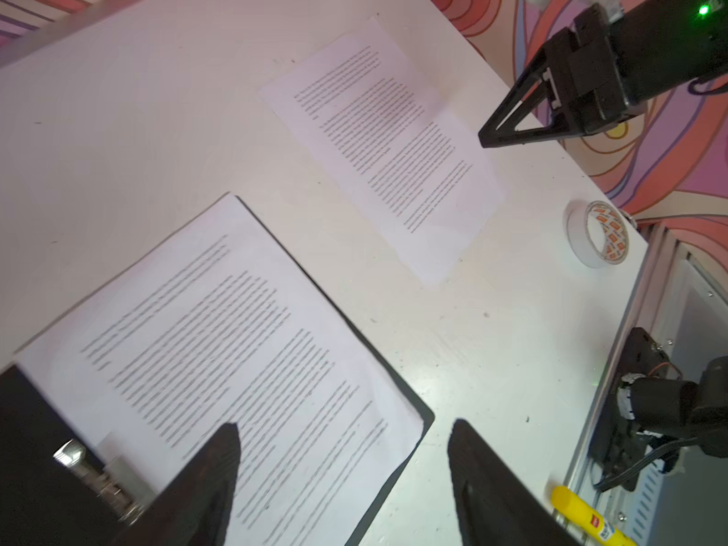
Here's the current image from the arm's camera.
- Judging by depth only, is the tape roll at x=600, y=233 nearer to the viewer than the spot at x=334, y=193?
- nope
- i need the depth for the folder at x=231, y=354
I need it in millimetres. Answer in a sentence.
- It's roughly 272 mm from the lens.
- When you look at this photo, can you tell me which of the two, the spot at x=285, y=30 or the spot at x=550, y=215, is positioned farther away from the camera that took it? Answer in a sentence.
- The spot at x=550, y=215 is the more distant one.
